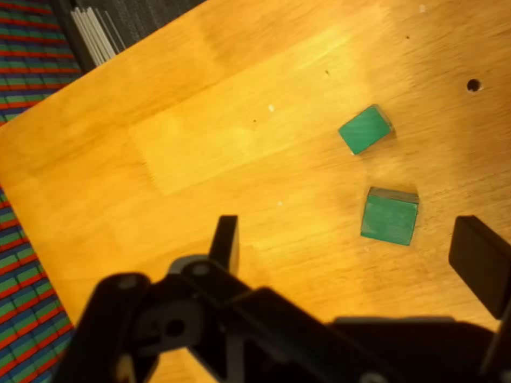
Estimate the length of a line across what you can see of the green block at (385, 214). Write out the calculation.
True span ≈ 3.9 cm
Endpoints: (364, 210), (415, 221)
Span in the image = √((415 - 364)² + (221 - 210)²) = 52 px
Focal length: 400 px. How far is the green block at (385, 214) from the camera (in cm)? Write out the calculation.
Distance = focal length · true span / span in the image = 400 · 3.9 / 52 = 30.0 cm
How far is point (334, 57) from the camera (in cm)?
32.4
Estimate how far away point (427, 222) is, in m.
0.34
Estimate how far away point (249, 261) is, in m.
0.41
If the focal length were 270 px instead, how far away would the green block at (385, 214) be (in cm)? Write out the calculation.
Distance = focal length · true span / span in the image = 270 · 3.9 / 52 = 20.2 cm
